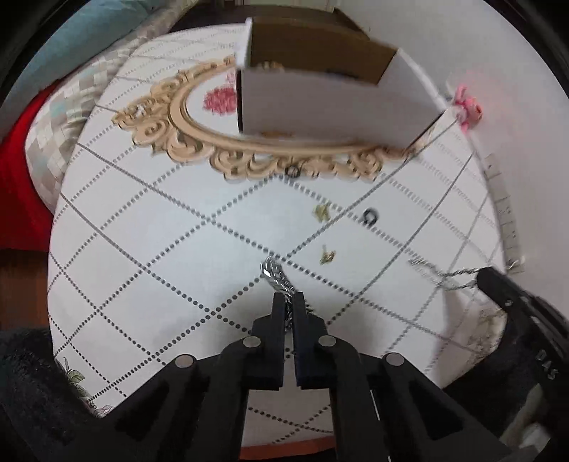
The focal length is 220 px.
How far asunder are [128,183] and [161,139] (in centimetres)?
5.1

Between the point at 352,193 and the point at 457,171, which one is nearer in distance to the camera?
the point at 352,193

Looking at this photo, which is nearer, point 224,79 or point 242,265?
point 242,265

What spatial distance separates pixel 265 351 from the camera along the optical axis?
70 millimetres

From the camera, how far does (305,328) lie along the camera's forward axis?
83 mm

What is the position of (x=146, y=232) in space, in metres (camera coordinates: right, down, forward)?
(-0.107, -0.007, 0.144)

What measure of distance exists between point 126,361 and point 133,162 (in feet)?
0.561

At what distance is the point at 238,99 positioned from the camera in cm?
13.5

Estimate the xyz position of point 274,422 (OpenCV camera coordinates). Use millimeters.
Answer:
(-9, 138, 124)

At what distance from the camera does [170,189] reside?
15.3cm

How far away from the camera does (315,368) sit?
0.063m

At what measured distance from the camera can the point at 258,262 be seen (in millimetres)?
151

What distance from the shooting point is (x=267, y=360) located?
0.066 meters

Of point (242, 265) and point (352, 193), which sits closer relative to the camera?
point (242, 265)

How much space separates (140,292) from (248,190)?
114mm

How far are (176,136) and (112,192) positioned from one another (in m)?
0.078

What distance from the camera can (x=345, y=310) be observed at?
151 mm

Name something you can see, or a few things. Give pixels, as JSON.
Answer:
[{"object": "thick silver chain bracelet", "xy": [275, 274]}]
